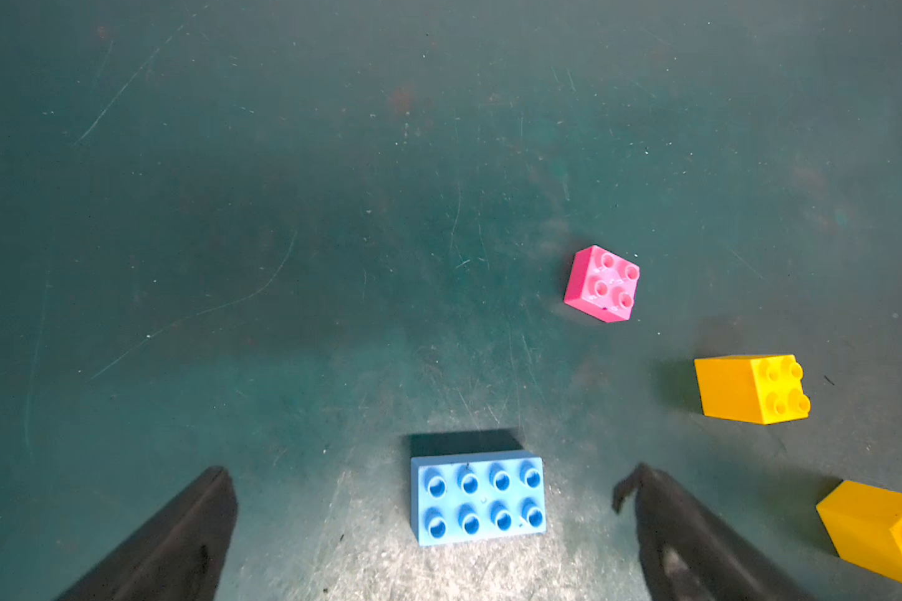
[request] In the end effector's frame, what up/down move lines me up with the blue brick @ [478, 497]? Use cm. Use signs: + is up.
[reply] -9.2
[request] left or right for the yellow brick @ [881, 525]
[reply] right
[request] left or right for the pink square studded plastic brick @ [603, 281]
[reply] right
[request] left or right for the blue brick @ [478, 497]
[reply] right
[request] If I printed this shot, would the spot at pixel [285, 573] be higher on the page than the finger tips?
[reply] nope
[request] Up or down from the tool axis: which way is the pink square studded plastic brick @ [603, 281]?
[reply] down
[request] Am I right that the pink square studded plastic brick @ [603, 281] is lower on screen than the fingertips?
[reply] nope
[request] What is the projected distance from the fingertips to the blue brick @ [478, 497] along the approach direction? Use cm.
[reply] 6.5
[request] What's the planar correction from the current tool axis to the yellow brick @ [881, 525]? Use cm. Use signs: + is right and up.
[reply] 24.4, -13.6
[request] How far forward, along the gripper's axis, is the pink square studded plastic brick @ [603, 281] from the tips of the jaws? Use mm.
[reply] 137
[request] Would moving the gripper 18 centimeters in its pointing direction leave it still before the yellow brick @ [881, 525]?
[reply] nope
